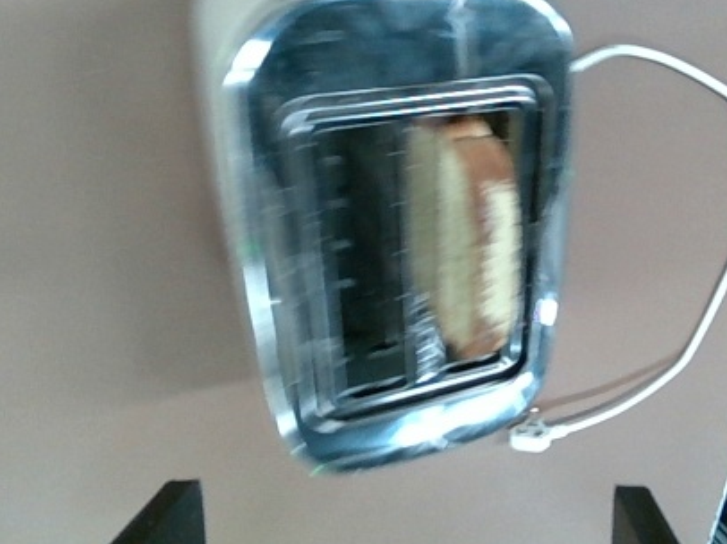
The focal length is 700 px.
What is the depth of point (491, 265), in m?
0.28
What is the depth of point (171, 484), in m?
0.14
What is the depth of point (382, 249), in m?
0.32
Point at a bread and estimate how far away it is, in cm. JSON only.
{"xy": [462, 174], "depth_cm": 27.8}
